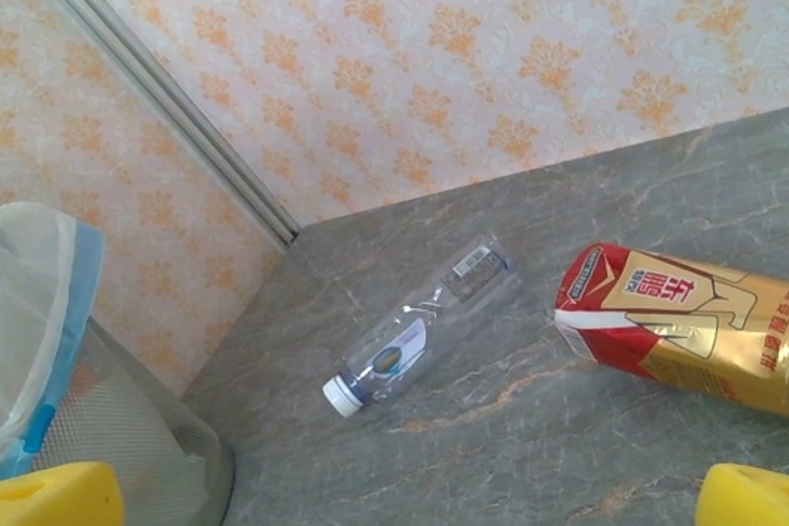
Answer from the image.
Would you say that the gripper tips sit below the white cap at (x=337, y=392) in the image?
Yes.
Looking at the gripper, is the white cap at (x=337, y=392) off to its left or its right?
In this image, the white cap at (x=337, y=392) sits on the gripper's left.
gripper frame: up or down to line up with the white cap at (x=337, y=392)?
For pointing at the white cap at (x=337, y=392), the required vertical shift in the tool frame is down.
